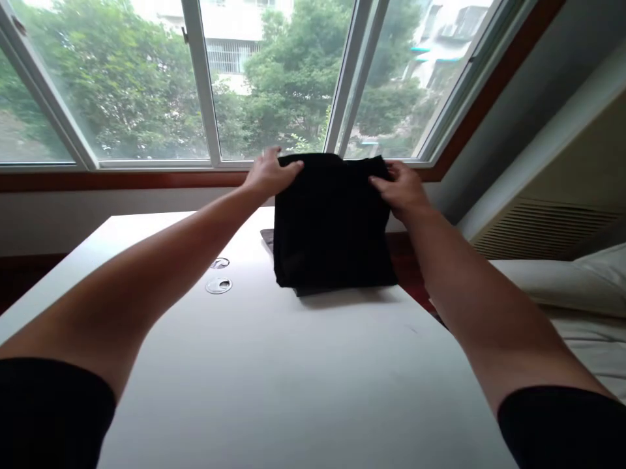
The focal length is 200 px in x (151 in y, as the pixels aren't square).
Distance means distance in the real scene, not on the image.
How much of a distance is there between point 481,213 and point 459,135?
2.391 ft

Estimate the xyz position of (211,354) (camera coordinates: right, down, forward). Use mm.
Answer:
(-189, 299, 350)

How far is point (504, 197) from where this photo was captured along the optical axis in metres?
1.60

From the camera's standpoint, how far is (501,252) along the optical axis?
1.80 meters

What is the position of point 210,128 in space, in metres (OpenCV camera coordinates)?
(-0.539, -0.746, 0.976)

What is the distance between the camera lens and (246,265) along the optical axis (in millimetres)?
569

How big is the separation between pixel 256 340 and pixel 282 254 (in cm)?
24.0

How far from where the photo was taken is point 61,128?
73.9 centimetres

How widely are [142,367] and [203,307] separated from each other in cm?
16.5

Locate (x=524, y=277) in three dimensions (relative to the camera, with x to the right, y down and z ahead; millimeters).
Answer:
(1067, 296, 1332)

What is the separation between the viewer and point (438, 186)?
180.2 centimetres

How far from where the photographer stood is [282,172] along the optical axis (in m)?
0.30

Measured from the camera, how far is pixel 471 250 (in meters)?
0.31

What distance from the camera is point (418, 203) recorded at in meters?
0.35

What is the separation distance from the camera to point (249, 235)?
711mm
